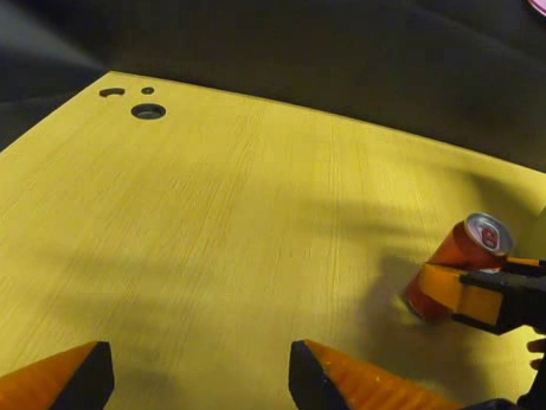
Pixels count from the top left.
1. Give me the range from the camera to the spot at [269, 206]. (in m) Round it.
I'd estimate 0.43 m.
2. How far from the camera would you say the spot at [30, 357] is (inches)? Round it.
9 in or so.
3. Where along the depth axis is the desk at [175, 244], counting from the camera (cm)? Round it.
I'd say 35 cm.
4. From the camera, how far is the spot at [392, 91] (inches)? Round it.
22 in, roughly.
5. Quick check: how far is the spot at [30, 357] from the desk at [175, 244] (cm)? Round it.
About 18 cm apart.
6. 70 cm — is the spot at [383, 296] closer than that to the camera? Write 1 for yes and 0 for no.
1
